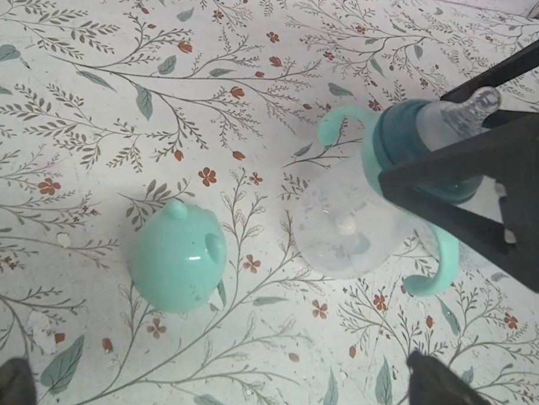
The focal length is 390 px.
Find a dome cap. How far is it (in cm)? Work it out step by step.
Location: (177, 256)
Opposite edges: (139, 229), (218, 284)
Size in pixels = sqrt((218 - 139)^2 + (284 - 229)^2) = 96 px
Real size ≈ 6.2 cm
Depth = focal length * real size / size in pixels = 390 * 6.2 / 96 = 25.2 cm
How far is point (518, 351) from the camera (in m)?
0.34
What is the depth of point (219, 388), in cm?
25.8
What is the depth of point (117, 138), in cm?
33.3
